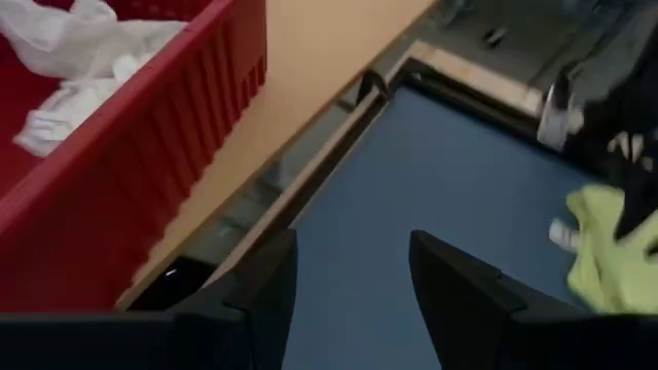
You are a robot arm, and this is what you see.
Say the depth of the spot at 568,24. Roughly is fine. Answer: Close to 108 in.
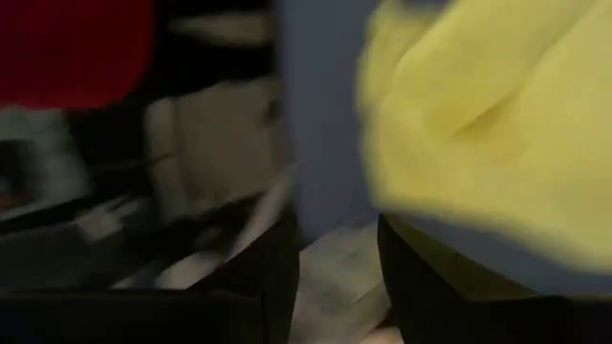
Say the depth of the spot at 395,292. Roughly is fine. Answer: Close to 3 in.
